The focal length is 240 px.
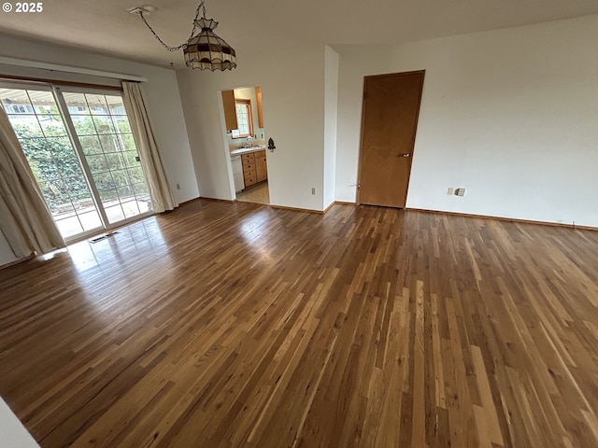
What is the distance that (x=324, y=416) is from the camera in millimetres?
1228

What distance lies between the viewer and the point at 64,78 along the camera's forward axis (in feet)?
9.84

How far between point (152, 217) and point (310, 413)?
404 cm

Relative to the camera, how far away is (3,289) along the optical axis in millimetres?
2336

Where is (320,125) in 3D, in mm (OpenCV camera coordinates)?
(324, -1453, 3539)

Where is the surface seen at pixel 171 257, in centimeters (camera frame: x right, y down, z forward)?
(-150, 39, 283)

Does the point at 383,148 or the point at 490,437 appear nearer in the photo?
the point at 490,437

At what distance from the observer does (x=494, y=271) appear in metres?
2.37

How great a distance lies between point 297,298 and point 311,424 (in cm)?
96

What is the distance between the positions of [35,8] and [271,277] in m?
3.05

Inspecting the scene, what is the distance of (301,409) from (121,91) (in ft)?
15.2

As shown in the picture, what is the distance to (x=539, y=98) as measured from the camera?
9.77 feet

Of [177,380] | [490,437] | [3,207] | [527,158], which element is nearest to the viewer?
[490,437]

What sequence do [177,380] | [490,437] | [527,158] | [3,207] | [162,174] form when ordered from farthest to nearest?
[162,174] > [527,158] > [3,207] > [177,380] > [490,437]

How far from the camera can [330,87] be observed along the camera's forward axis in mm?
3537

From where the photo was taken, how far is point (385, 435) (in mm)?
1145

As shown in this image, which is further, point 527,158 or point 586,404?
point 527,158

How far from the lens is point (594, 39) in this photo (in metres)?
2.63

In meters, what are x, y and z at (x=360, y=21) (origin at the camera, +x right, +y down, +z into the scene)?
(0.64, -2.13, 2.53)

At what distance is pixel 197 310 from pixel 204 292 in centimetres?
23

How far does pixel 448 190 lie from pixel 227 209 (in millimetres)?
3707

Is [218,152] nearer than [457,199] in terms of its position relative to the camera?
No

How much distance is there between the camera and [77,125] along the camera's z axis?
323 cm
